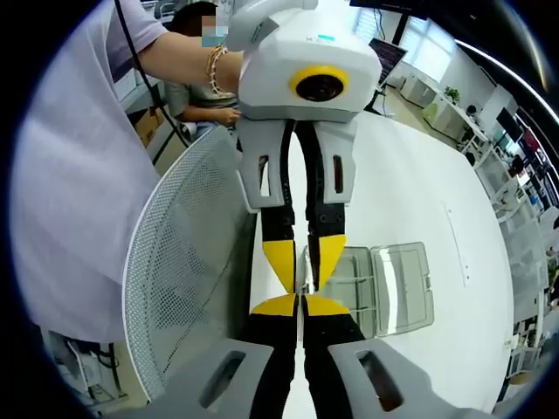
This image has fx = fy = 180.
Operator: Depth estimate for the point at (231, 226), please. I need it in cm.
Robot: 31.7 centimetres.
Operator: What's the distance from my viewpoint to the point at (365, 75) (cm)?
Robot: 6.2 centimetres.
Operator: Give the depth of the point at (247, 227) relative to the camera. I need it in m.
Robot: 0.354 metres.
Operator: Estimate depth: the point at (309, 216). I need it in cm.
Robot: 12.9 centimetres.
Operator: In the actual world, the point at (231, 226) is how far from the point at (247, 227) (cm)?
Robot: 4.3 centimetres.
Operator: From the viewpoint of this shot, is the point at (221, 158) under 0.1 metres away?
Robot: No.
